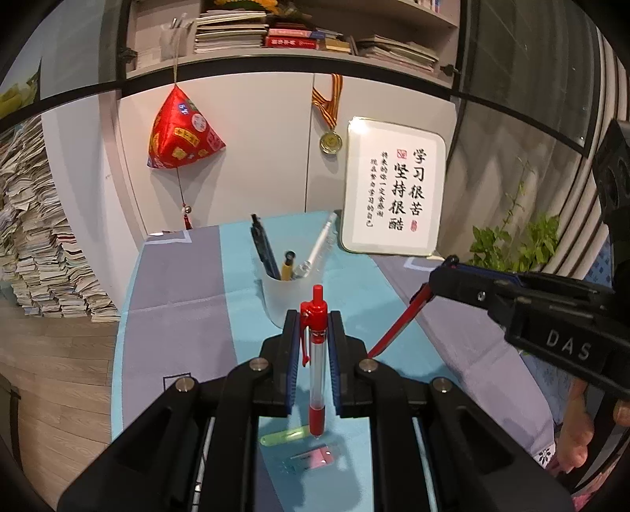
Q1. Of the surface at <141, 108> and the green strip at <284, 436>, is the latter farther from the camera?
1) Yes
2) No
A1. 2

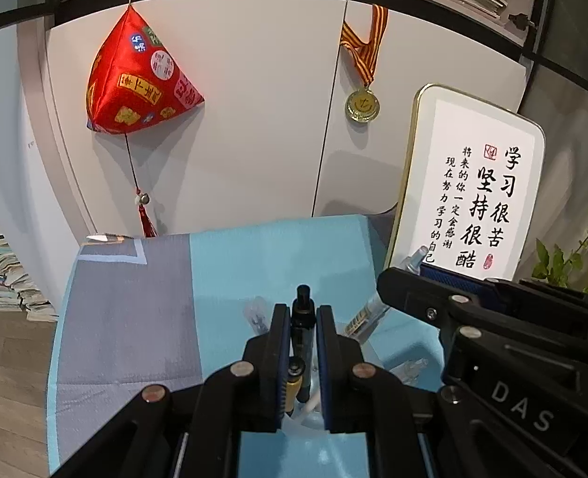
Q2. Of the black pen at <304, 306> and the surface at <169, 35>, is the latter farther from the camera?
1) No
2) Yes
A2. 2

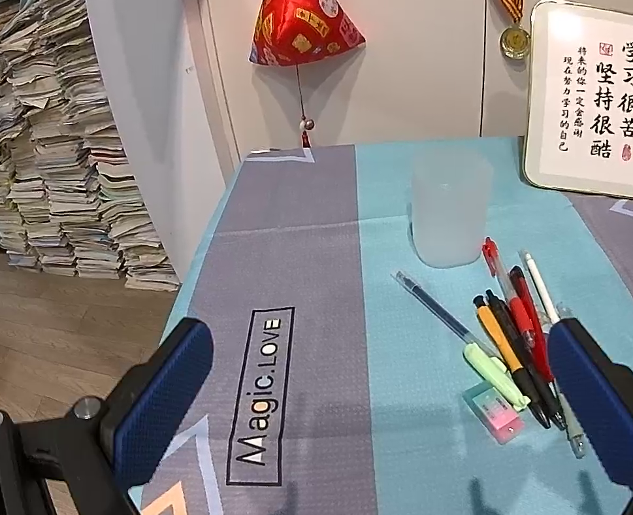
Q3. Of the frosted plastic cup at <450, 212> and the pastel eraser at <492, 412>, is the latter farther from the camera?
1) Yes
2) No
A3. 2

